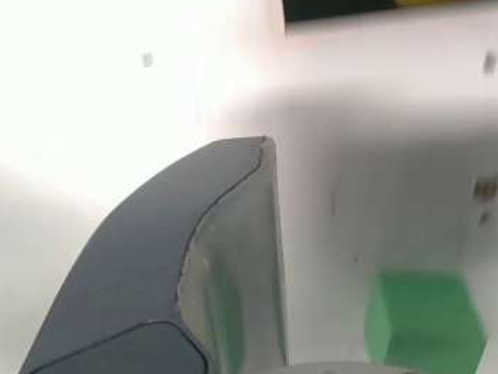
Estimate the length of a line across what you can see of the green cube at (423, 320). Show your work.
Actual size: about 5.2 cm
Endpoints: (369, 306), (483, 337)
Size in pixels = sqrt((483 - 369)^2 + (337 - 306)^2) = 118 px
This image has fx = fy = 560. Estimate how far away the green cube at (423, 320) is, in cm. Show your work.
Distance = focal length * actual size / size in pixels = 560 * 5.2 / 118 = 24.7 cm
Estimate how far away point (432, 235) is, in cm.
24.7
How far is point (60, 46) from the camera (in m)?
0.206
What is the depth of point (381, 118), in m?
0.218
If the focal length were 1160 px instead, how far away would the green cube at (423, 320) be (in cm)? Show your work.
Distance = focal length * actual size / size in pixels = 1160 * 5.2 / 118 = 51.1 cm
